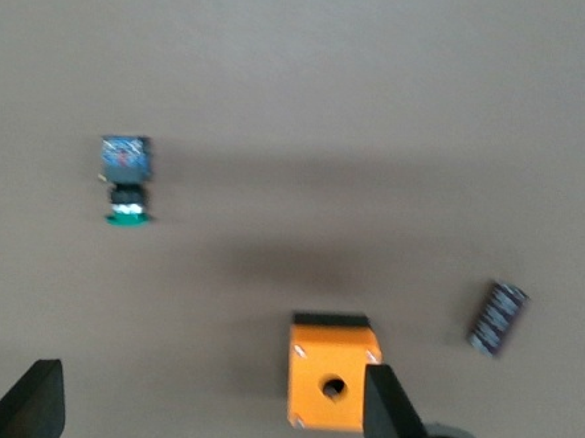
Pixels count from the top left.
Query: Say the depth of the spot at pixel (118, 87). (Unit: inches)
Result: 17.2 in
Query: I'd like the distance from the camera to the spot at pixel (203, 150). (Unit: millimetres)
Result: 451 mm
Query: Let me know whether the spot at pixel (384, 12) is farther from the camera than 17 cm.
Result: yes
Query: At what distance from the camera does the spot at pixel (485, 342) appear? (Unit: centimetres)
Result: 47.4 cm
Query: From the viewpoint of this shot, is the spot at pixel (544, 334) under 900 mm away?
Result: yes
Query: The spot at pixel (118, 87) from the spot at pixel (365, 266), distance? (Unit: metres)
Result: 0.275 m
